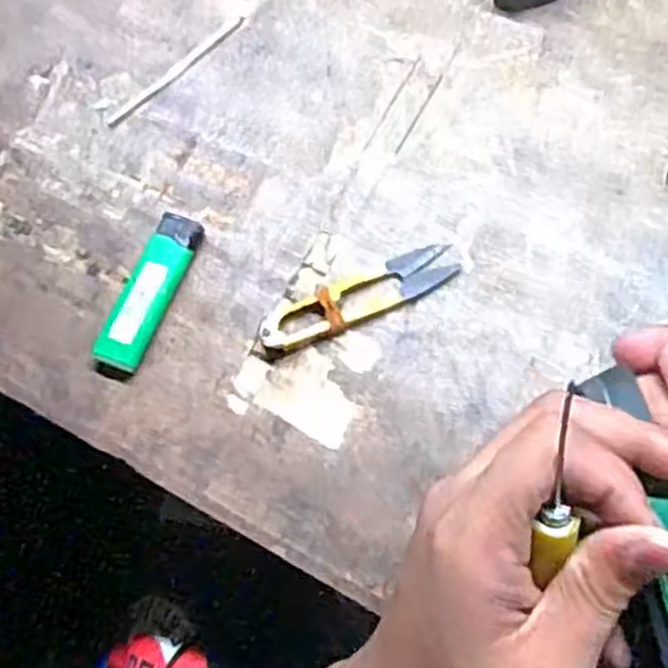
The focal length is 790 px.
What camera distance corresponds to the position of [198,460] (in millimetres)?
373

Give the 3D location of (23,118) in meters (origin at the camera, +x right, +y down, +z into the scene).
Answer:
(-0.172, -0.122, 0.441)

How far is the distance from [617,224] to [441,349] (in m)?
0.109

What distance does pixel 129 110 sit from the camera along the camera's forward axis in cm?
43.7

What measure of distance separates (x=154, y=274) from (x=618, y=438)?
0.238 meters

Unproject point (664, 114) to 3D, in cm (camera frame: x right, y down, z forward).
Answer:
(17.5, -11.7, 40.3)

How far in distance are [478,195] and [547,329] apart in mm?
78

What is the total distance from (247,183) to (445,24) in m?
0.145

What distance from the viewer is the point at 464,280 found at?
38.7 cm

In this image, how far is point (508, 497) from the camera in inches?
9.33

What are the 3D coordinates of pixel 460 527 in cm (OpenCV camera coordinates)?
(3.8, 5.7, 24.1)

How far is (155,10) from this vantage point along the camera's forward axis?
45.5 centimetres

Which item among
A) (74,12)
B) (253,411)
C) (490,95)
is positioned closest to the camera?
(253,411)

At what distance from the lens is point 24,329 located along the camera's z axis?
40.3 cm

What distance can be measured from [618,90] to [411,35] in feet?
0.386

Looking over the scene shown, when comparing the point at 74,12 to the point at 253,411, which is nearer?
the point at 253,411

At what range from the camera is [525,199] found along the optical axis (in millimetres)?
397

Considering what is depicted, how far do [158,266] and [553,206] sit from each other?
0.200 meters

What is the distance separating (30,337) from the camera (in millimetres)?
402

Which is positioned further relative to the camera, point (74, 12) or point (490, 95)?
point (74, 12)

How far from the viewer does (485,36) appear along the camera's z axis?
427mm

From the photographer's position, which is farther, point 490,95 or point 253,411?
point 490,95

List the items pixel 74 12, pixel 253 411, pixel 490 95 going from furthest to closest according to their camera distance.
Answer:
pixel 74 12 > pixel 490 95 > pixel 253 411
